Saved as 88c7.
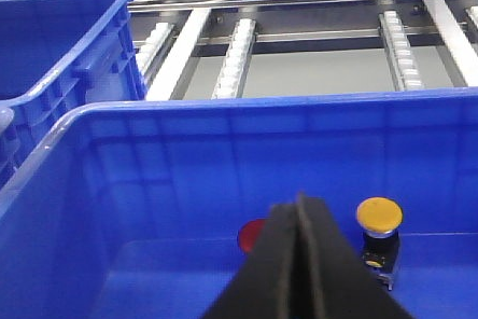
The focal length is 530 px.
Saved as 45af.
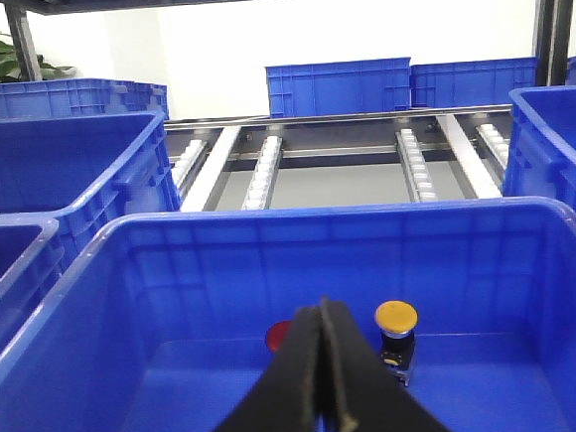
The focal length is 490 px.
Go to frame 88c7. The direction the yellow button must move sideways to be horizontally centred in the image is left.
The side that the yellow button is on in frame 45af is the right.
